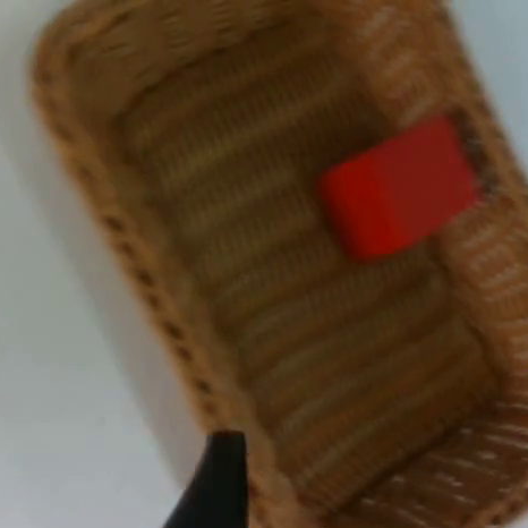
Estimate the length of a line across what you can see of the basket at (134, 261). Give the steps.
Actual size ≈ 19.2 cm
Opposite edges: (157, 330), (516, 159)
Apparent size = sqrt((516 - 157)^2 + (330 - 159)^2) = 398 px
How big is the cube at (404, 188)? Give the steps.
Actual size ≈ 7.1 cm
Opposite edges: (336, 225), (465, 156)
Apparent size = sqrt((465 - 336)^2 + (225 - 156)^2) = 146 px
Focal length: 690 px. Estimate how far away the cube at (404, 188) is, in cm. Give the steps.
Depth = focal length * actual size / apparent size = 690 * 7.1 / 146 = 33.6 cm
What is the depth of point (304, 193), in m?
0.365
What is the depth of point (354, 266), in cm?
36.8
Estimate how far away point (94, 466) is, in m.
0.340
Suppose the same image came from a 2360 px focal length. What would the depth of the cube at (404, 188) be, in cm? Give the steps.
Depth = focal length * actual size / apparent size = 2360 * 7.1 / 146 = 114.8 cm
